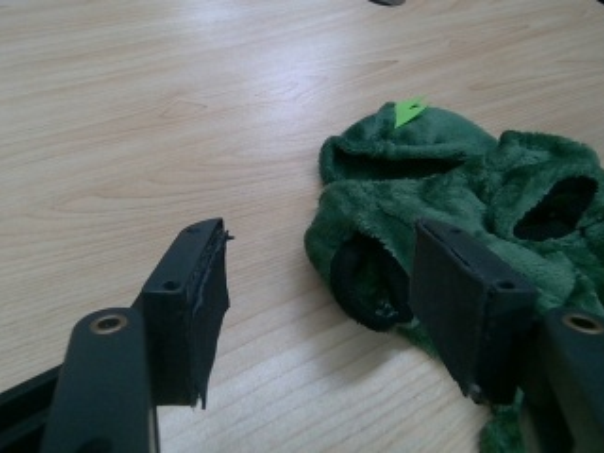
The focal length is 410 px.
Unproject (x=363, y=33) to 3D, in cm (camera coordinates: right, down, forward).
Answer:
(5.4, -17.1, 36.5)

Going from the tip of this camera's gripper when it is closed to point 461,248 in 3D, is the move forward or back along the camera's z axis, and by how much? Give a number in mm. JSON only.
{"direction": "back", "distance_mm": 31}

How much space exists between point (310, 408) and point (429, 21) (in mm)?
369

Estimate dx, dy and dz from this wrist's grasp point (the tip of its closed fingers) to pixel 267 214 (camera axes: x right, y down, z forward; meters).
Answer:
(-0.023, -0.014, 0.117)

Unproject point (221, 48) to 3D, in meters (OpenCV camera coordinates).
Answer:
(-0.064, -0.141, 0.320)

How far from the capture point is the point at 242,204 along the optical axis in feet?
0.76

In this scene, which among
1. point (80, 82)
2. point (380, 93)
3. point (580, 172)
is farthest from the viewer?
point (380, 93)

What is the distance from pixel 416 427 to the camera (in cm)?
17.7

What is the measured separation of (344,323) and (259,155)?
0.387 feet

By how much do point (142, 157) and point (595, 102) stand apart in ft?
1.19

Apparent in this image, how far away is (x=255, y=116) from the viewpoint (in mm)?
279

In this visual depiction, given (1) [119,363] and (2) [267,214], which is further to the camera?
(2) [267,214]

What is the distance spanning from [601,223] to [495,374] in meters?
0.19

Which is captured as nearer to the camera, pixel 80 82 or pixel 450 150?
pixel 450 150

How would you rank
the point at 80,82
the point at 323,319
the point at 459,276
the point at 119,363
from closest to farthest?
the point at 119,363
the point at 459,276
the point at 323,319
the point at 80,82

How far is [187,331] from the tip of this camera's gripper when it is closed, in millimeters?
50

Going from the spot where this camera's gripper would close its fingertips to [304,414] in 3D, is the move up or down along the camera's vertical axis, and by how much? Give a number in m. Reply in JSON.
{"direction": "down", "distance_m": 0.072}

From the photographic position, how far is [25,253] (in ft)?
0.64

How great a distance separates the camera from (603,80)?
376 mm

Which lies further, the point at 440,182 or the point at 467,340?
the point at 440,182

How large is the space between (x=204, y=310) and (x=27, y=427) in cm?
3.3

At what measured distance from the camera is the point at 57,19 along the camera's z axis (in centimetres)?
31.2

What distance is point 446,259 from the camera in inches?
3.25

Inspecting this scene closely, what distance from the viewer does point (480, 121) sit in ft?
1.03

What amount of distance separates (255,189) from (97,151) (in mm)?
98

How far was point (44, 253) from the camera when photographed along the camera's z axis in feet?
0.64

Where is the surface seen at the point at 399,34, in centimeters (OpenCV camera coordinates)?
(8.7, -17.2, 37.2)
